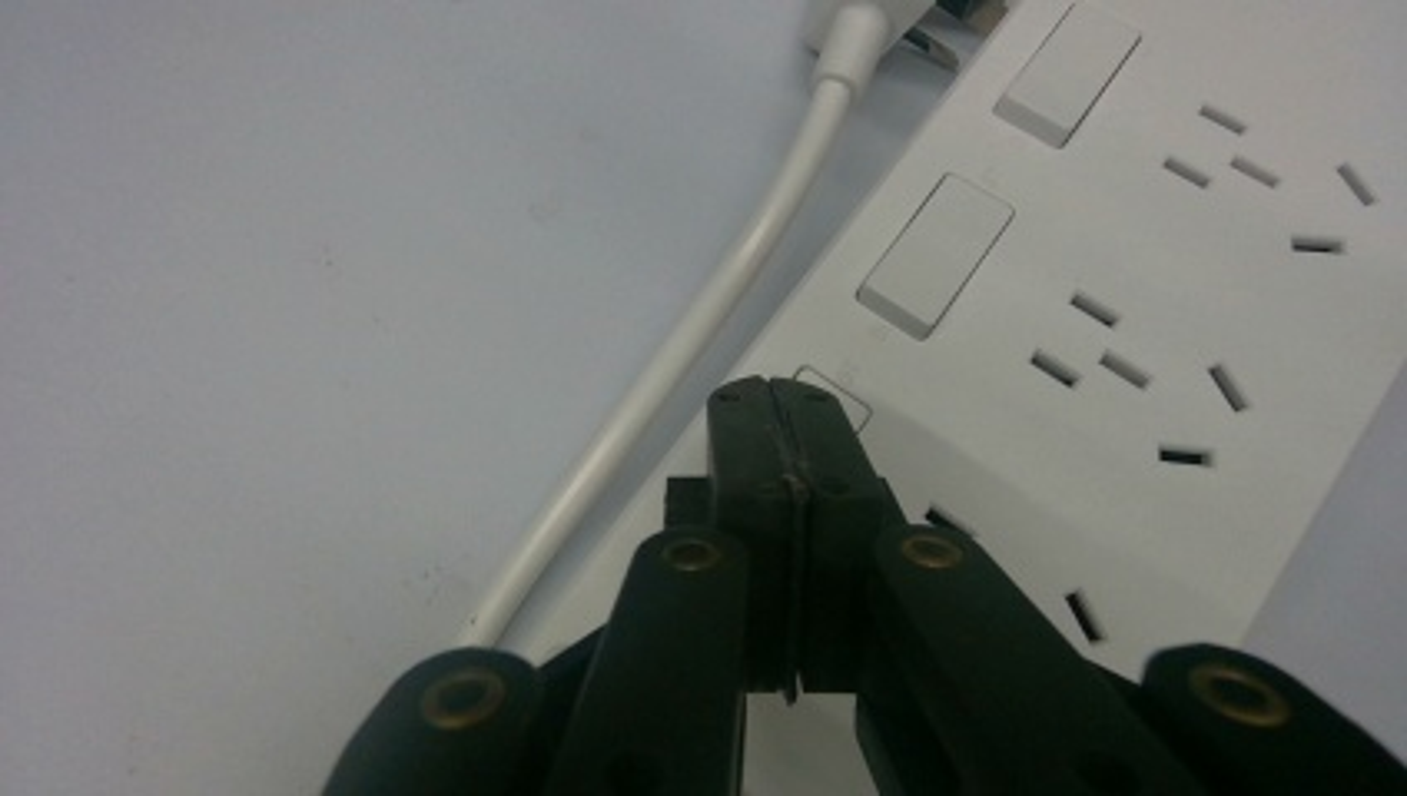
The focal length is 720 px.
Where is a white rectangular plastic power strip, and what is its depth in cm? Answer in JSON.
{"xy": [1110, 373], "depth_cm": 11.3}
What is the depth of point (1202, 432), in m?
0.11
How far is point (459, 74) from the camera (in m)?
0.17
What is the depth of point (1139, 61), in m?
0.13
